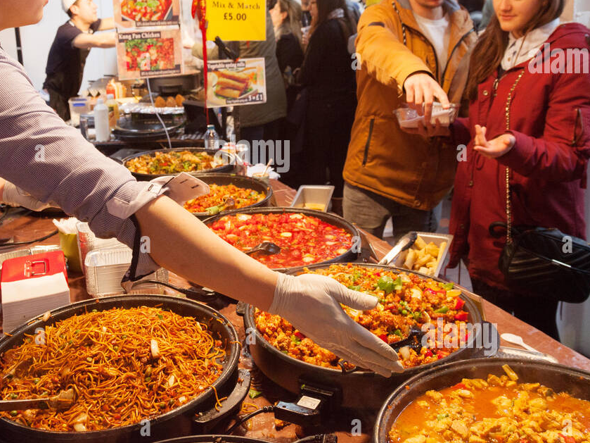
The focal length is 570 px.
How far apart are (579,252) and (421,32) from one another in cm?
147

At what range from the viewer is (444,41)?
3352 millimetres

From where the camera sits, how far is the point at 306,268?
2068mm

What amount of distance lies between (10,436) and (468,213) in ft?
7.78

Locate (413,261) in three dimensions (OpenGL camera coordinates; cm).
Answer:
(48, -16, -237)

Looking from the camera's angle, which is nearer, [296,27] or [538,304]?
[538,304]

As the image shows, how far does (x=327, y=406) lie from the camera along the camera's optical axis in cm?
146

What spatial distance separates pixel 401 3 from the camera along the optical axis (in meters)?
3.32

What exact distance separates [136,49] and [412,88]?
2.42 m

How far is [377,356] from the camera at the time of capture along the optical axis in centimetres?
145

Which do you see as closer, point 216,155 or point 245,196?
point 245,196

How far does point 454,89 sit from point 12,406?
9.28ft

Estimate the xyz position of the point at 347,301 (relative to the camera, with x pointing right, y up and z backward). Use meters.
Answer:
(0.12, -0.19, -1.42)

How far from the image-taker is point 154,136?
4.45 meters

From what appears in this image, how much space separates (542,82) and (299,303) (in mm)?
1893

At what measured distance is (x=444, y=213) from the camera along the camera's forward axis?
7.43m

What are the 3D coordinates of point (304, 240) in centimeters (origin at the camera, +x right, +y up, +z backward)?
(4, -8, -262)

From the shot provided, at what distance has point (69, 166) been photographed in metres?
1.16

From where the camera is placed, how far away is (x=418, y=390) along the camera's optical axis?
1.43 m

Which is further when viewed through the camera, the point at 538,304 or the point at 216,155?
the point at 216,155

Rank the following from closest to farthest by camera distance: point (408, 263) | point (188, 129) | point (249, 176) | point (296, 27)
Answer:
point (408, 263) < point (249, 176) < point (188, 129) < point (296, 27)

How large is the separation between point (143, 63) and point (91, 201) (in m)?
3.46

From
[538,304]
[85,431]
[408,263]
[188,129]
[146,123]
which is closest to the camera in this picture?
[85,431]
